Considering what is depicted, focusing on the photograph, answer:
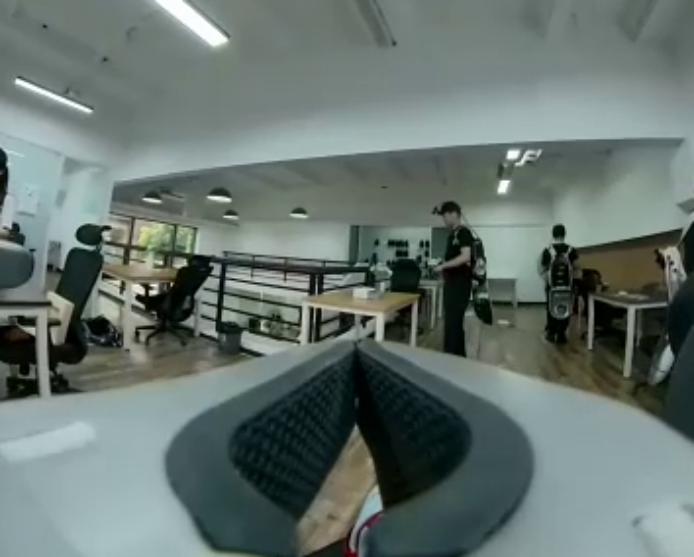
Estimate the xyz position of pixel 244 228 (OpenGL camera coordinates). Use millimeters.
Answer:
(-2076, 939, -5766)

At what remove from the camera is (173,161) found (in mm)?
3906

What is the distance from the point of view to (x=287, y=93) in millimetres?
3025

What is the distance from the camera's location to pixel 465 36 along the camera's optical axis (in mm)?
2181

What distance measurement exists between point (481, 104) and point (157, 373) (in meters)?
3.799

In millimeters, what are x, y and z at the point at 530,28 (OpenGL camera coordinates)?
(1839, 2317, -1910)

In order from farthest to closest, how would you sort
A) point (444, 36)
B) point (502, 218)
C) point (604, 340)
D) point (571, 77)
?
point (502, 218)
point (604, 340)
point (444, 36)
point (571, 77)

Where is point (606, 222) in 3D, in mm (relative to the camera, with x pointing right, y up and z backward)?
(4045, 618, -3687)

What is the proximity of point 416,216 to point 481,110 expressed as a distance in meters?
2.889

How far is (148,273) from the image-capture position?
3021 mm

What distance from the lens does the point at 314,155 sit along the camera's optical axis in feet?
9.568

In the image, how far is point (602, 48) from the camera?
65.35 inches

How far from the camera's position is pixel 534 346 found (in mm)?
3769

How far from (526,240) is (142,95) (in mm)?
7631

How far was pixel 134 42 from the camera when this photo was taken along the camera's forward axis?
2560 millimetres

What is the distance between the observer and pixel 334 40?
8.637 ft

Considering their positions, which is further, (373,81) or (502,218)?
(502,218)

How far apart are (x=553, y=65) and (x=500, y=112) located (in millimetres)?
743

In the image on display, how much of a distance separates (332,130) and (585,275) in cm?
396.2

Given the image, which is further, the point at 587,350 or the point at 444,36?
the point at 587,350

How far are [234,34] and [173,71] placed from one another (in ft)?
4.968

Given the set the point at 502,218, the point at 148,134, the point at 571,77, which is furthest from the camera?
the point at 502,218
